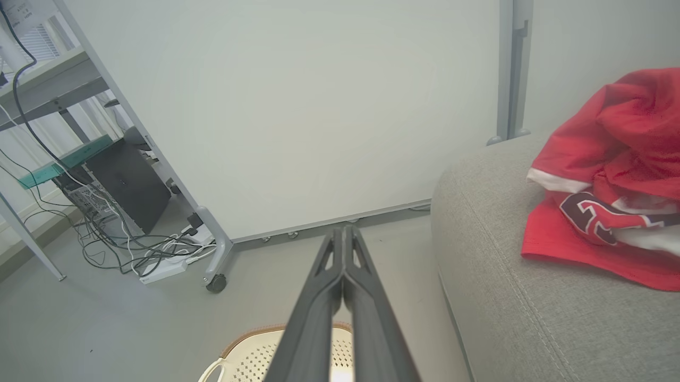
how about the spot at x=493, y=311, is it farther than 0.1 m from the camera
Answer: yep
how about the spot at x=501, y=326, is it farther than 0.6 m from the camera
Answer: nope
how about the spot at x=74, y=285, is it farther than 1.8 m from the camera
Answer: nope
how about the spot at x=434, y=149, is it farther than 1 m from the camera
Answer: nope
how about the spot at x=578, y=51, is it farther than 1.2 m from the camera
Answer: nope
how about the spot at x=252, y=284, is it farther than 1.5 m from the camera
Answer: nope
